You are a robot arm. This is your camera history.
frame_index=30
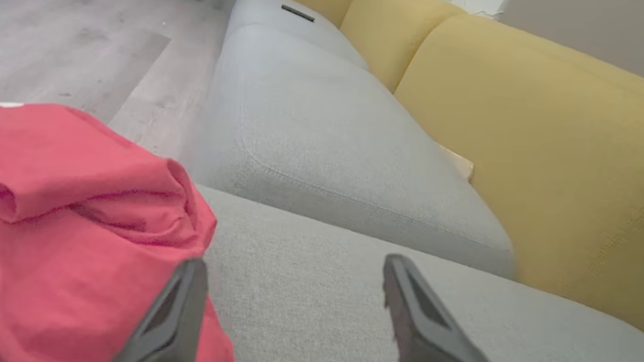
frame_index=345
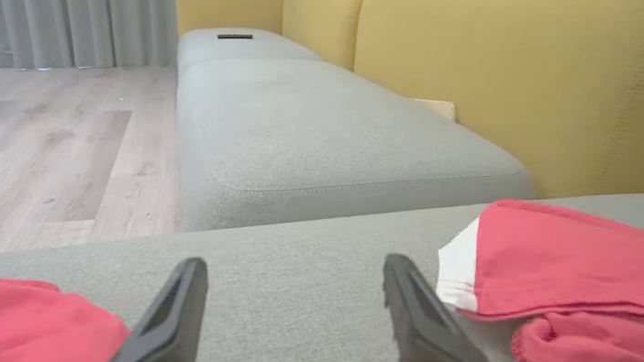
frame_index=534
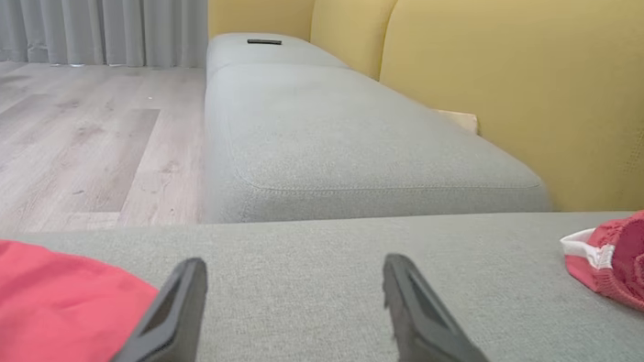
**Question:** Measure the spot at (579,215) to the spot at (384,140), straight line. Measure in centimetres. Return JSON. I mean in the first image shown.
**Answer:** {"answer_cm": 36.5}

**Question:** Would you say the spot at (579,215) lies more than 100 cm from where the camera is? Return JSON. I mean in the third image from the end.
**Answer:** {"answer": false}

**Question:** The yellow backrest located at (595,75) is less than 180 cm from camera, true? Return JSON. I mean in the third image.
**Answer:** {"answer": true}

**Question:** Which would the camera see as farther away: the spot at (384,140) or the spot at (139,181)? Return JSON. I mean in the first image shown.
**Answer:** {"answer": "spot at (384,140)"}

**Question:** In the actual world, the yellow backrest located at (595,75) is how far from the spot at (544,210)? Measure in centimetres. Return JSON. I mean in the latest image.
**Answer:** {"answer_cm": 23.2}

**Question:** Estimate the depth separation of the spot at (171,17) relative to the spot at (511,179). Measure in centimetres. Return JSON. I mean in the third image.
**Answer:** {"answer_cm": 274.8}

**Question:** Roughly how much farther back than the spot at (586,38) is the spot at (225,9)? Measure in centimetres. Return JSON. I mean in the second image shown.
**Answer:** {"answer_cm": 200.2}

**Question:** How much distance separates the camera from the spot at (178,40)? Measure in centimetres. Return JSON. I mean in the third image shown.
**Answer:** {"answer_cm": 358.2}

